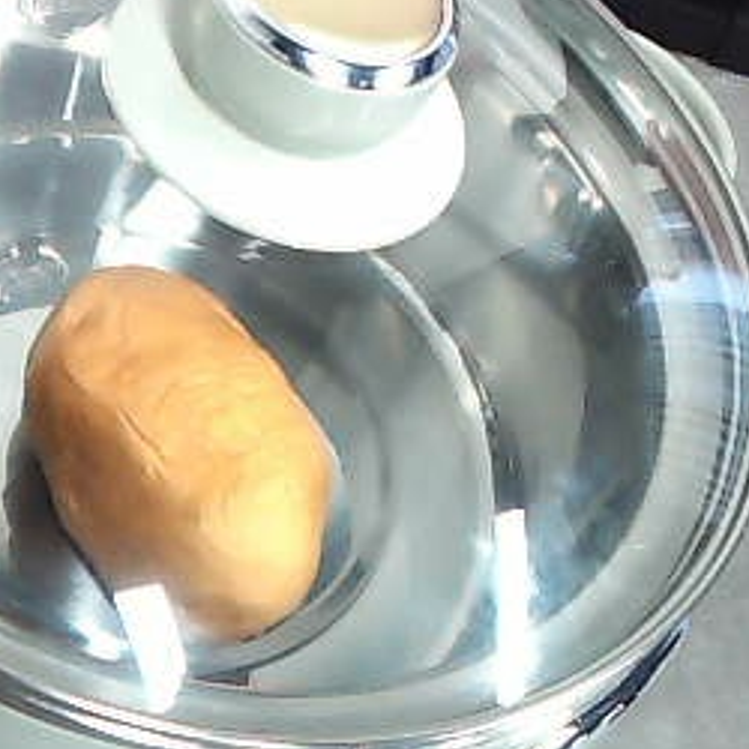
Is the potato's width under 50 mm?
Nope.
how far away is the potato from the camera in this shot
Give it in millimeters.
The potato has a depth from the camera of 292 mm.
